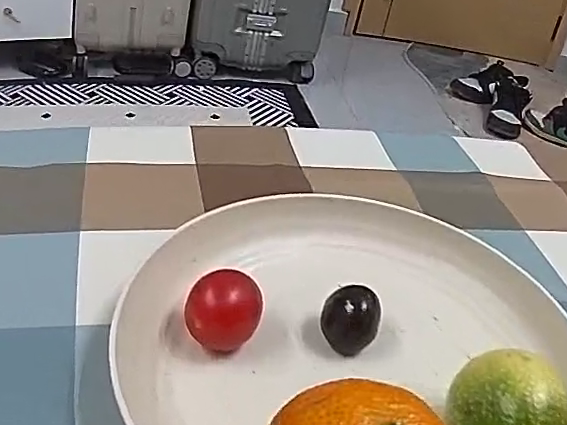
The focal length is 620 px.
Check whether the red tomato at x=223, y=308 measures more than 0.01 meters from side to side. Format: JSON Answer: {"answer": true}
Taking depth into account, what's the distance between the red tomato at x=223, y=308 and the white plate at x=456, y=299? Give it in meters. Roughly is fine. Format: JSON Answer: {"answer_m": 0.12}
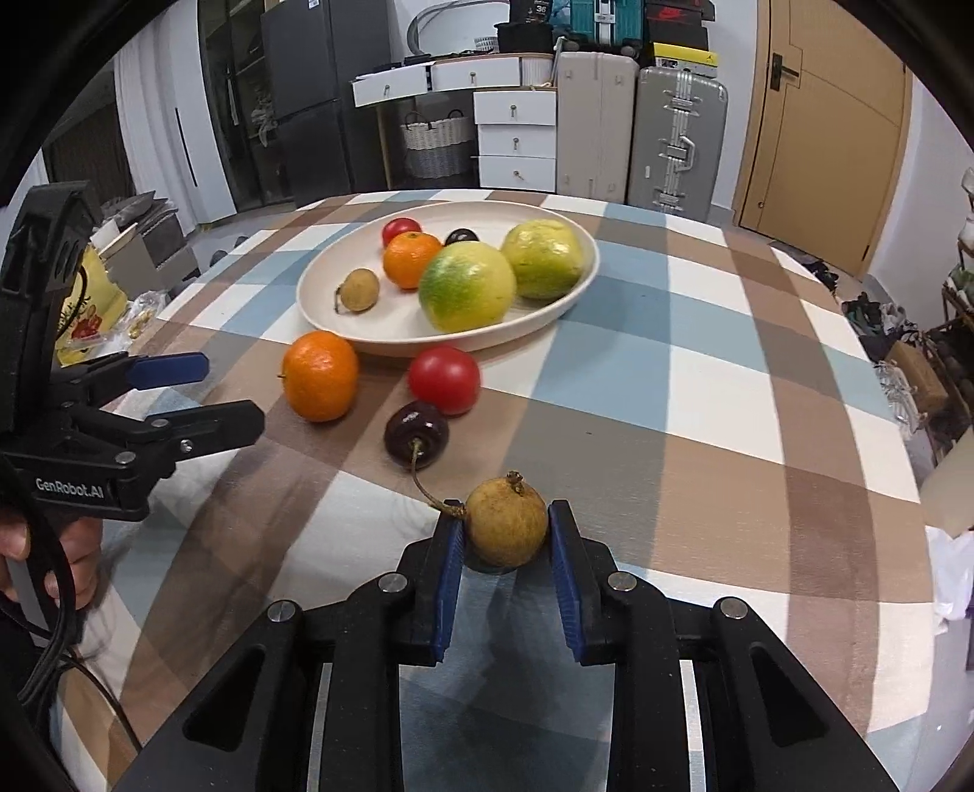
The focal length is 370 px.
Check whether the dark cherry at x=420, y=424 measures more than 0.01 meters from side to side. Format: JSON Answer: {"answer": true}
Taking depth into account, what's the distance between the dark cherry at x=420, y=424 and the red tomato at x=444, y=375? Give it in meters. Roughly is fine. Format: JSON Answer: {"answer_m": 0.02}
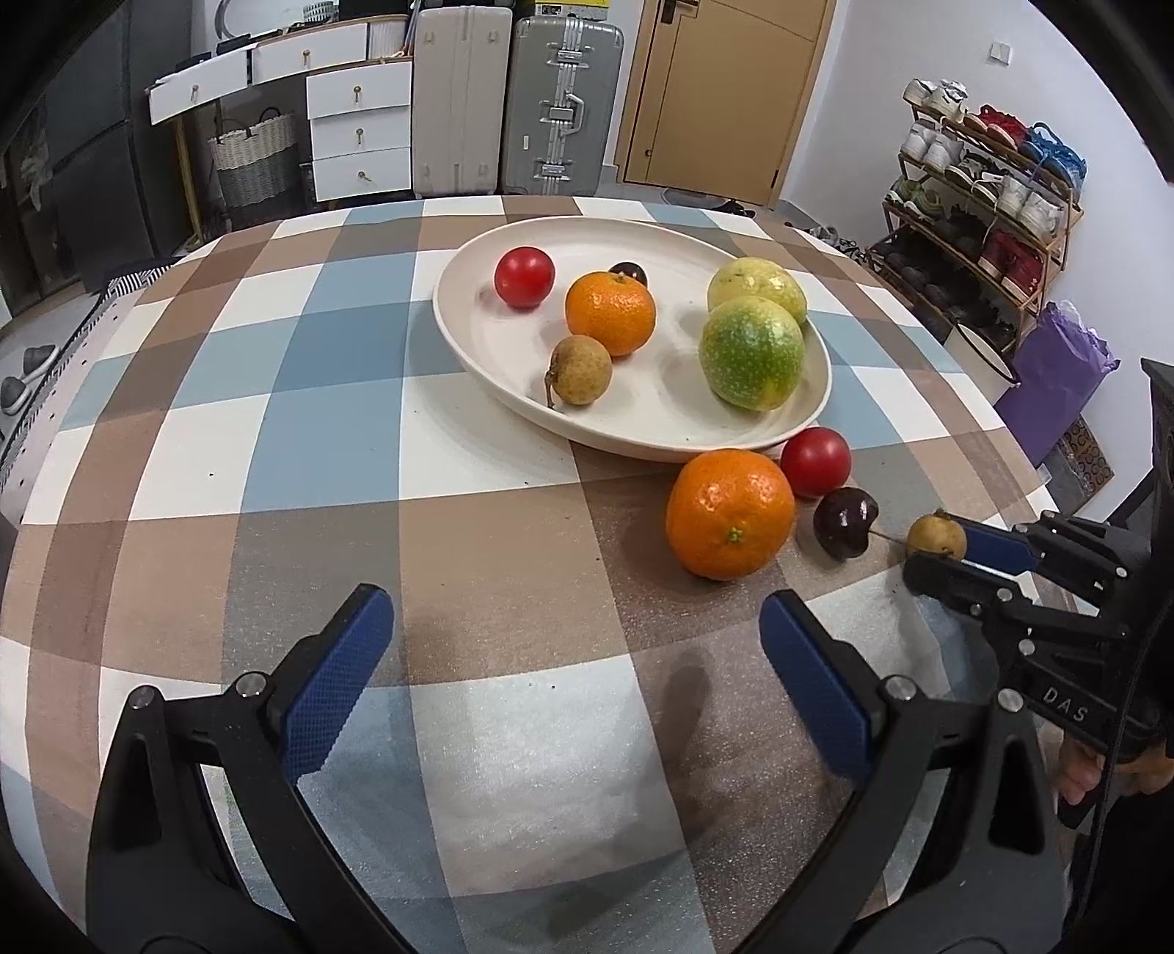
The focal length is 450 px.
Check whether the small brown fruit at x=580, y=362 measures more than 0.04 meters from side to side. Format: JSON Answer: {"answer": false}
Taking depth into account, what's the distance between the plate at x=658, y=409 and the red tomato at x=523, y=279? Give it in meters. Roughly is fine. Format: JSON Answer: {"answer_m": 0.09}
